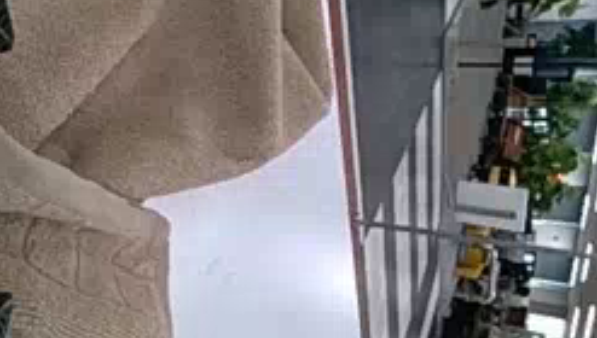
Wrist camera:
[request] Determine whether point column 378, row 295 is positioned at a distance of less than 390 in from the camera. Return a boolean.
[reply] true
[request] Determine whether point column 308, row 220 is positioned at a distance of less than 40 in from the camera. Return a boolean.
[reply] true
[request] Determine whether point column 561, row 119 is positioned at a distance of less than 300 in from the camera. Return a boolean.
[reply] false
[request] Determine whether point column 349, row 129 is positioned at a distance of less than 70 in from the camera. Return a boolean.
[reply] false
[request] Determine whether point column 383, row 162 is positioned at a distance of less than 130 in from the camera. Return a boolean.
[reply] false
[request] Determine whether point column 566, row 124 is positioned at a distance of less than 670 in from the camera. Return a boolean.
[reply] true
